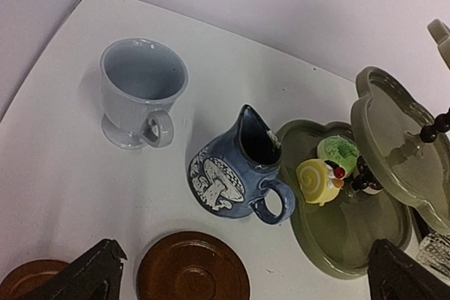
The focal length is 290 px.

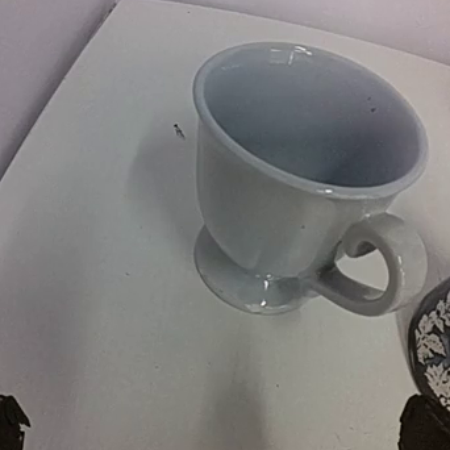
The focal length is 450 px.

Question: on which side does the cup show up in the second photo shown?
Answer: right

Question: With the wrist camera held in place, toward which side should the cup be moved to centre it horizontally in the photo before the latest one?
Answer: right

